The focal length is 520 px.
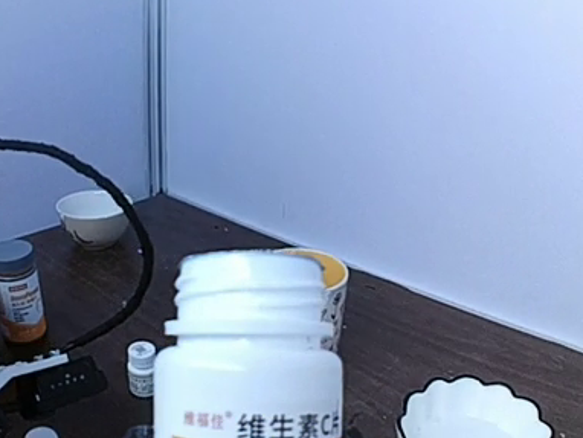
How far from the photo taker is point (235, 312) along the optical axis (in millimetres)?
76

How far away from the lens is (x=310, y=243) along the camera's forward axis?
823mm

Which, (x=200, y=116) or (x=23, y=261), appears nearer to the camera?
(x=23, y=261)

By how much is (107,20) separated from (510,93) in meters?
0.676

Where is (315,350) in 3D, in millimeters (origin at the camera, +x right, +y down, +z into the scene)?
(4, 20, 78)

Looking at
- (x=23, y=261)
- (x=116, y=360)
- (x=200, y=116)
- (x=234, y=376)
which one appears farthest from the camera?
(x=200, y=116)

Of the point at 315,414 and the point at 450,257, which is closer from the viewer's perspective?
the point at 315,414

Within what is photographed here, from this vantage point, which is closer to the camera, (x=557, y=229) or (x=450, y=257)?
(x=557, y=229)

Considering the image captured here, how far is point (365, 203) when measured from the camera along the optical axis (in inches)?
29.28

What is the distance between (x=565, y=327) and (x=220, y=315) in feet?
2.136

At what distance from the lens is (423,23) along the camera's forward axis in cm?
61.6

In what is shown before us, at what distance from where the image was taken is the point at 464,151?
632 millimetres

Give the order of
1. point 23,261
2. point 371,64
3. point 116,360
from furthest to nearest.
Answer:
1. point 371,64
2. point 116,360
3. point 23,261

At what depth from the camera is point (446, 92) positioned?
0.625 metres

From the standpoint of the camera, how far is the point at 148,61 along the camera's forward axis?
3.042 ft

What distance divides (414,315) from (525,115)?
0.282m

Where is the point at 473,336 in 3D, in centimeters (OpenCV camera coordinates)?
(22.3, 14.5, 59.9)

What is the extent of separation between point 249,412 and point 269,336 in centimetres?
1.2

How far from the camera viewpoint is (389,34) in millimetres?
649

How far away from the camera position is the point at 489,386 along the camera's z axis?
0.447 meters

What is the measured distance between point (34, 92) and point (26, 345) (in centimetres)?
45.4

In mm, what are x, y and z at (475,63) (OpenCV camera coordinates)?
(229, -186, 591)

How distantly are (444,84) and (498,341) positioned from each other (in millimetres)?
324
